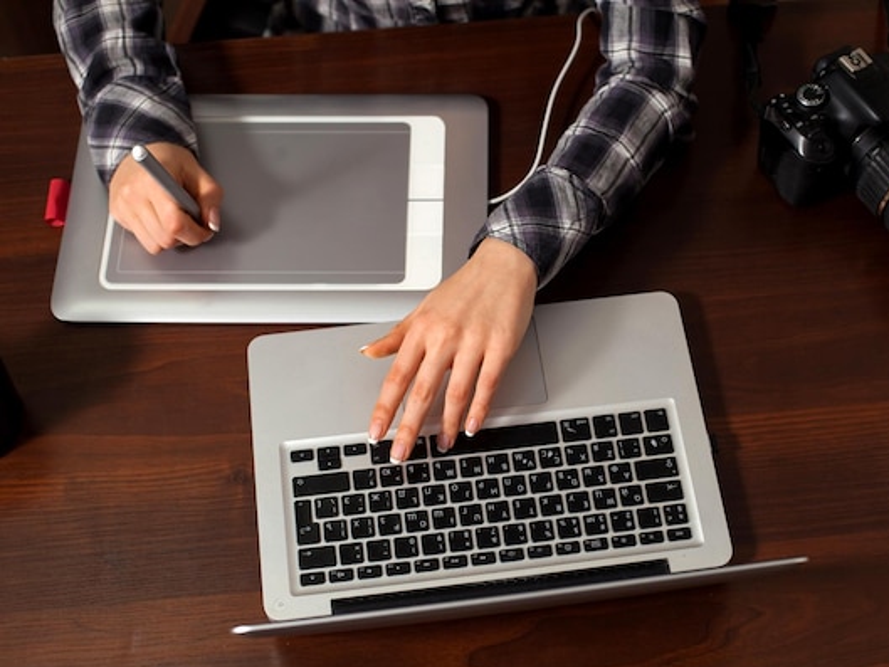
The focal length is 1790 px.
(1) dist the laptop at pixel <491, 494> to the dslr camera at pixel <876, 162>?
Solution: around 0.37m
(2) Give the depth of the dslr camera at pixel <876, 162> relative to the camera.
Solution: around 1.29m
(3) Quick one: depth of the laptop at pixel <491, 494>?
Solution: around 1.23m
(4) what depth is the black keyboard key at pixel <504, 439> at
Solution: around 1.25m
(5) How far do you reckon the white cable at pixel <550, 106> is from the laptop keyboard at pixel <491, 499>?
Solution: around 0.34m
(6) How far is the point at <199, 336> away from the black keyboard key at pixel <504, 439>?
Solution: around 0.24m
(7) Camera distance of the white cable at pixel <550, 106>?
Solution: around 1.40m
